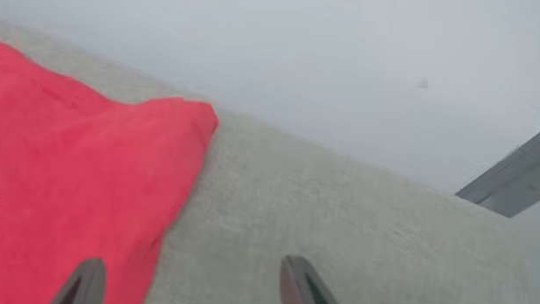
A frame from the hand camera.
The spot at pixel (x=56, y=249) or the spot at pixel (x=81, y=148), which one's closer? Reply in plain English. The nearer one is the spot at pixel (x=56, y=249).
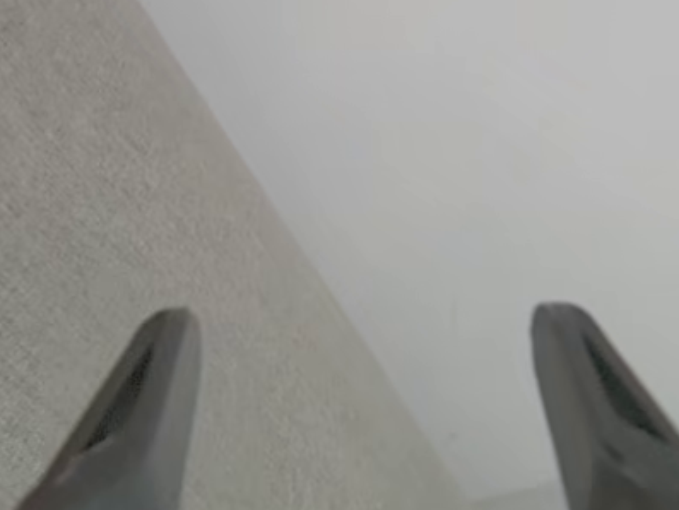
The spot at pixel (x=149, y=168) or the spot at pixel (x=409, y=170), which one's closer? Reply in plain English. The nearer one is the spot at pixel (x=149, y=168).
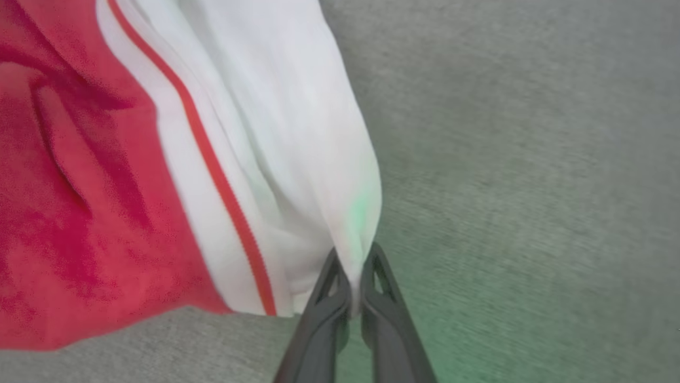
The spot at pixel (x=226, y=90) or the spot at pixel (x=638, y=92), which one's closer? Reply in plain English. The nearer one is the spot at pixel (x=226, y=90).
